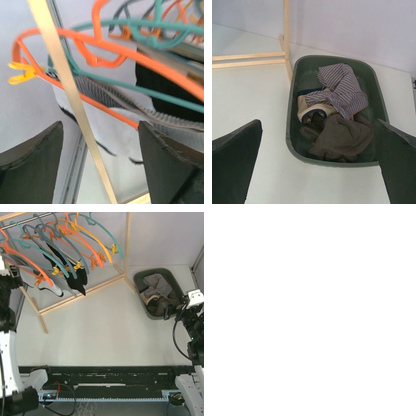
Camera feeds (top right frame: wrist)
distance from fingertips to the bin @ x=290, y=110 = 0.292 metres.
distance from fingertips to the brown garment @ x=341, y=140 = 0.285 metres.
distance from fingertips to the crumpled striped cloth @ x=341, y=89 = 0.334 metres.
